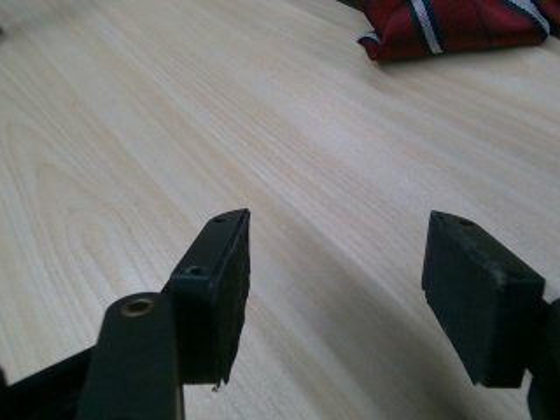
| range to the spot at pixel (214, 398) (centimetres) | 12.6 |
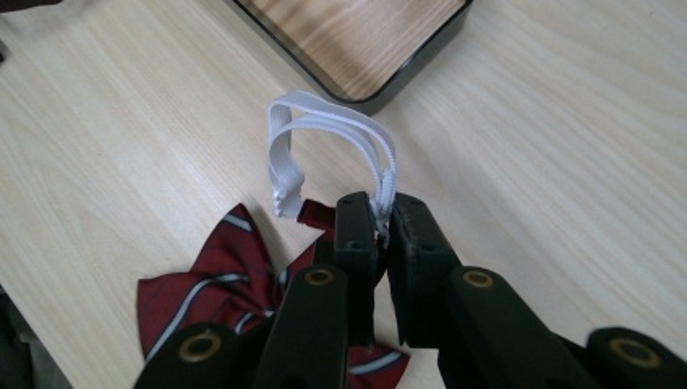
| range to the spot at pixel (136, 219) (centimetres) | 21.7 |
